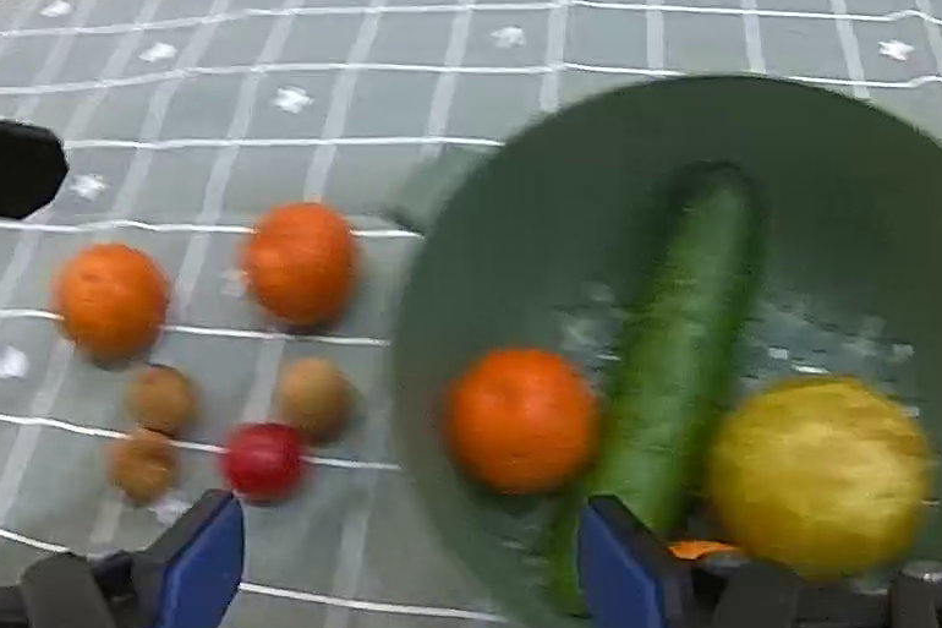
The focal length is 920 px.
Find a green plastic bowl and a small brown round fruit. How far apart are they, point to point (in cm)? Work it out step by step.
Green plastic bowl: pixel (905, 279), depth ≈ 28.0 cm
Small brown round fruit: pixel (315, 396), depth ≈ 31.5 cm
Offset in the image plane ≈ 20.4 cm
Depth offset = 31.5 - 28.0 = 3.5 cm
Total distance = √(offset in the image plane² + depth offset²) = √(20.4² + 3.5²) = 20.7 cm
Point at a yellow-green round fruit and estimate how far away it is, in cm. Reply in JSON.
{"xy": [817, 473], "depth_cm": 22.6}
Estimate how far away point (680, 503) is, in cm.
26.0
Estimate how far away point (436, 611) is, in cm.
28.3
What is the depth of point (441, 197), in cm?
27.6
